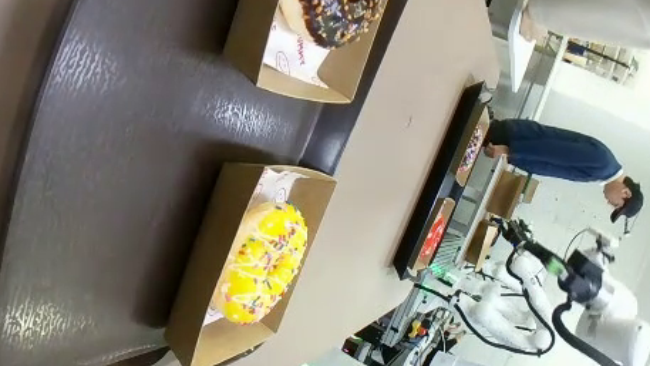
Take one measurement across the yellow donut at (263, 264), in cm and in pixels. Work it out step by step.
True size ≈ 9.4 cm
Edge pixels: (240, 323), (286, 204)
Size in pixels = √((286 - 240)² + (323 - 204)²) = 128 px
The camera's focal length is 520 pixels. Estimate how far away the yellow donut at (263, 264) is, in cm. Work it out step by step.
Distance = focal length · true size / size in pixels = 520 · 9.4 / 128 = 38.2 cm
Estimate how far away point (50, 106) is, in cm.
18.1
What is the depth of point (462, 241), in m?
2.57
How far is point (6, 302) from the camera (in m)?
0.20
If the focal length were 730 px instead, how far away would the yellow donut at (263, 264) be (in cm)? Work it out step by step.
Distance = focal length · true size / size in pixels = 730 · 9.4 / 128 = 53.6 cm
